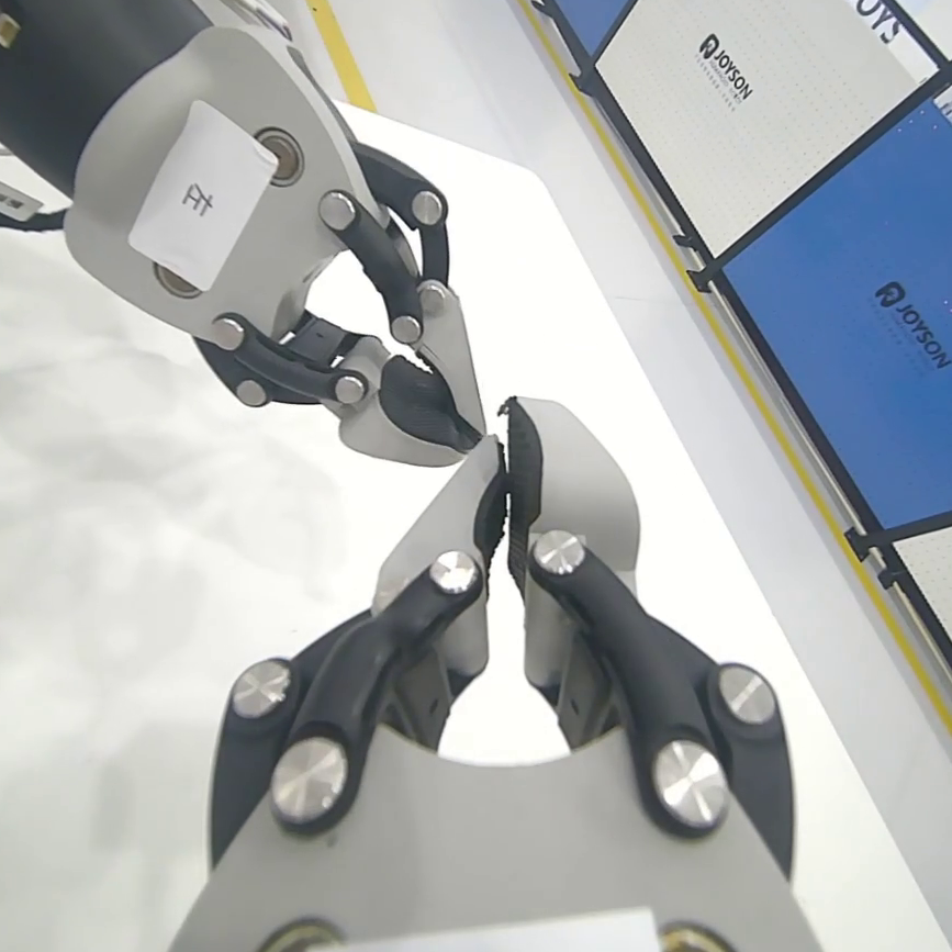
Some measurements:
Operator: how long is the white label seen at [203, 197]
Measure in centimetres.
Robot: 3.8 cm
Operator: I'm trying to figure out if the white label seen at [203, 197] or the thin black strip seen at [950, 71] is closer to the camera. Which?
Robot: the white label
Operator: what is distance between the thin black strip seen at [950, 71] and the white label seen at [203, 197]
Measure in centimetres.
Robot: 241.3 cm
